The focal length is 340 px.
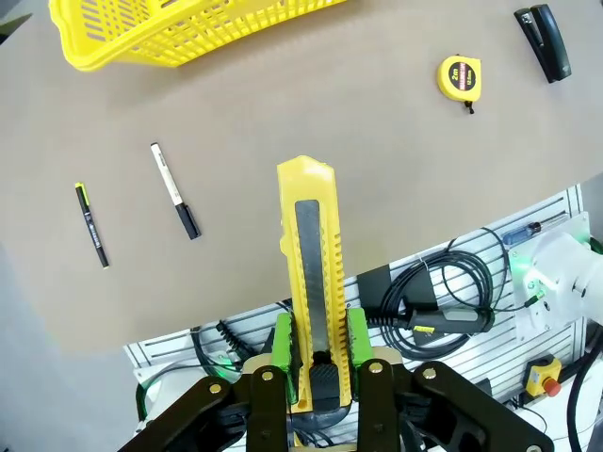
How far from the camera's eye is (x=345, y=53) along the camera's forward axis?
386mm

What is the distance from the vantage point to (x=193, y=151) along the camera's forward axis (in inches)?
16.41

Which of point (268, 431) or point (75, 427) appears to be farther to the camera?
point (75, 427)

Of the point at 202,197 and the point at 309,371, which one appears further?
the point at 202,197

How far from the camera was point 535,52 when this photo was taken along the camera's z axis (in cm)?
36.6

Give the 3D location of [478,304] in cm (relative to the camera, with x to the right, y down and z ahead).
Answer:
(35.1, 15.0, 60.3)

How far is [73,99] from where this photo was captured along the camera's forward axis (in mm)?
402

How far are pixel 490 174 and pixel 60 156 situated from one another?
62.4cm

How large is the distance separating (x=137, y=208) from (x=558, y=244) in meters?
0.735

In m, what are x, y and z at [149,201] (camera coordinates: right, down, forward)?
(-0.206, -0.038, 0.432)

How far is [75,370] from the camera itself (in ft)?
4.865

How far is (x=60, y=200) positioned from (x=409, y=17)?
0.565 metres

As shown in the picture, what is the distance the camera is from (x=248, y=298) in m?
0.459

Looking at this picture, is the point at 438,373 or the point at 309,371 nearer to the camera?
the point at 438,373

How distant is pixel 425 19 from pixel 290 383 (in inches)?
17.84

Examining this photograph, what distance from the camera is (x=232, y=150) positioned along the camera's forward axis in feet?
1.365

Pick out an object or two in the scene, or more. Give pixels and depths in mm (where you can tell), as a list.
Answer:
- knife [309,235]: 126 mm
- basket [170,28]
- tape [458,78]: 368 mm
- marker [171,187]: 424 mm

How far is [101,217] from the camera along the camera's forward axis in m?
0.438
